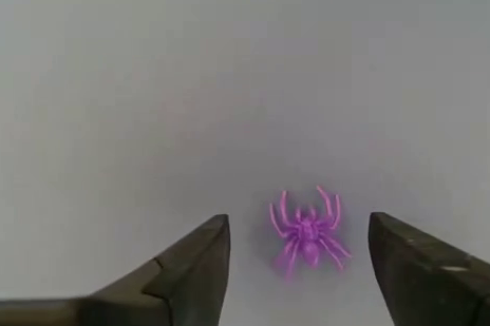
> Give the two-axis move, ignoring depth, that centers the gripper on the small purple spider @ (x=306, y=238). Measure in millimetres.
Right: 4 millimeters, down: 7 millimeters.
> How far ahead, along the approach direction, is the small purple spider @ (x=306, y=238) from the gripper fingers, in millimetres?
9 millimeters.
